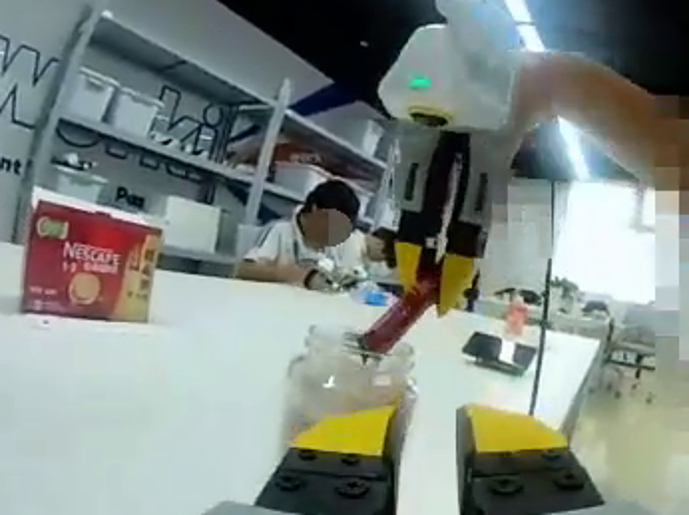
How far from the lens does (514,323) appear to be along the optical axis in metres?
1.487

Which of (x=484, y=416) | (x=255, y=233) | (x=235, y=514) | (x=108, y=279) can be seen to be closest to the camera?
(x=235, y=514)

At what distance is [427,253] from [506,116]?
11.2 centimetres

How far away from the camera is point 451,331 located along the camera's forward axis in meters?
1.373

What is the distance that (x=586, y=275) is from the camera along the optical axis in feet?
13.924

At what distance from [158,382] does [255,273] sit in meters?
1.294

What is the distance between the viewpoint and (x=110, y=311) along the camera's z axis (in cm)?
63.6

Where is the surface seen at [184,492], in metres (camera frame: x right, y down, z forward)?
(-0.137, 0.185, 0.281)

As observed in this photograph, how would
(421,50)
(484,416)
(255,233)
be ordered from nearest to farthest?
(484,416) → (421,50) → (255,233)

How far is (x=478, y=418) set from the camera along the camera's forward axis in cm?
9.9

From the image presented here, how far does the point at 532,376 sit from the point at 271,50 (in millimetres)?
3422

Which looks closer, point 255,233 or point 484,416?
point 484,416

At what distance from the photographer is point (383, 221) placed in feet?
13.953

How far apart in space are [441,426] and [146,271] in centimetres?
53.6

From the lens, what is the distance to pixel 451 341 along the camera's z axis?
1190 mm

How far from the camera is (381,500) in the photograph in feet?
0.240

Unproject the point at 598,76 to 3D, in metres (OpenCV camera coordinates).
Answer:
(0.185, -0.135, 0.251)

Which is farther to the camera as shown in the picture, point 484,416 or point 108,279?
point 108,279

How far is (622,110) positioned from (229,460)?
44.6 centimetres

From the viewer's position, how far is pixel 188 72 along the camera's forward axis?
2.452 metres

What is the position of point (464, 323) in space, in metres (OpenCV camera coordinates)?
(0.478, 0.272, 1.647)

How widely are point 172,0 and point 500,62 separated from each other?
320.0 cm

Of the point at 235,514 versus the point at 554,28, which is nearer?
the point at 235,514
